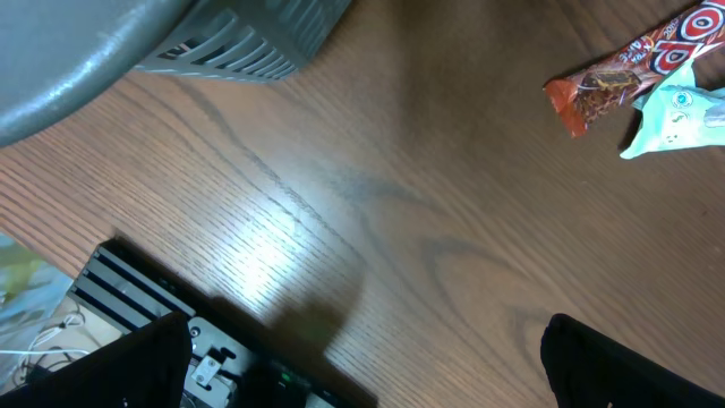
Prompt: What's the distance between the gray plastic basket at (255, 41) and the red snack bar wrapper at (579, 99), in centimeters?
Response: Around 27.3 cm, point to point.

